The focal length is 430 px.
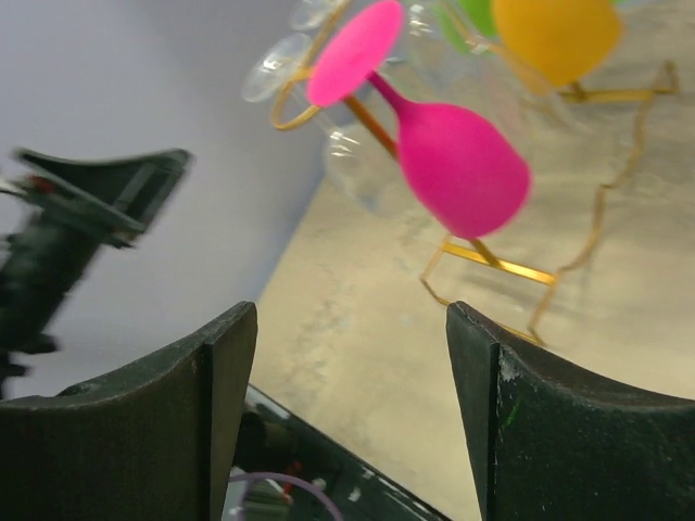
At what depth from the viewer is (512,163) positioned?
311 millimetres

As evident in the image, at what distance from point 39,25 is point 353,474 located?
728mm

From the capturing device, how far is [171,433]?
81 mm

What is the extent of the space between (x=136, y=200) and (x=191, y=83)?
1.512 ft

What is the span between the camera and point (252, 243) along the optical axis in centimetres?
83.2

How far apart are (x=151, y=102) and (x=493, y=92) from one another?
571 millimetres

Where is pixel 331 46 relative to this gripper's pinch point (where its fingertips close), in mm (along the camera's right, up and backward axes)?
(-14, 161, -130)

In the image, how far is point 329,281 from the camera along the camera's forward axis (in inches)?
27.89

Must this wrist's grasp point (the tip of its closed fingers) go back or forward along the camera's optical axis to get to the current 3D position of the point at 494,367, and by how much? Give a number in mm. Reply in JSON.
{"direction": "back", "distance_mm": 50}

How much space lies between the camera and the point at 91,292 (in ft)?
2.172

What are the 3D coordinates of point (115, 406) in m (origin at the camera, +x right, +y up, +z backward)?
(-0.036, -0.021, -0.063)

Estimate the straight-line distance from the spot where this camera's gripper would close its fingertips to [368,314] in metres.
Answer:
0.473

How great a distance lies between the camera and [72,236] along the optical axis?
0.340m

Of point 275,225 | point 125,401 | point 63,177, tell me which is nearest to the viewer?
point 125,401

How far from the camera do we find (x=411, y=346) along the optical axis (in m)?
0.548

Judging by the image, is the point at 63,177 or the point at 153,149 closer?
the point at 63,177

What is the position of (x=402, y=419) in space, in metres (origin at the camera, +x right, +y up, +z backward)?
(0.057, -0.182, -0.506)

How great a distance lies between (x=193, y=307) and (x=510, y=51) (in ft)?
2.141

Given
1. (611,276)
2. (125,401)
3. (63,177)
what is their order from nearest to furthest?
1. (125,401)
2. (63,177)
3. (611,276)

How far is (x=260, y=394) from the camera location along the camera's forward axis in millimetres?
681

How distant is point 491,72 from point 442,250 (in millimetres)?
256

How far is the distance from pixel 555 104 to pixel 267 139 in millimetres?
587

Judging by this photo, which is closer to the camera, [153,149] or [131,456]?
[131,456]

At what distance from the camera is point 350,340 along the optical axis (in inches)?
24.32

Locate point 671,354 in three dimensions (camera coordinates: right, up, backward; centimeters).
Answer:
(28.0, -7.8, -37.2)

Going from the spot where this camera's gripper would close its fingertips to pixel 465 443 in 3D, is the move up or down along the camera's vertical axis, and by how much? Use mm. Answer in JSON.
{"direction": "down", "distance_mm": 171}
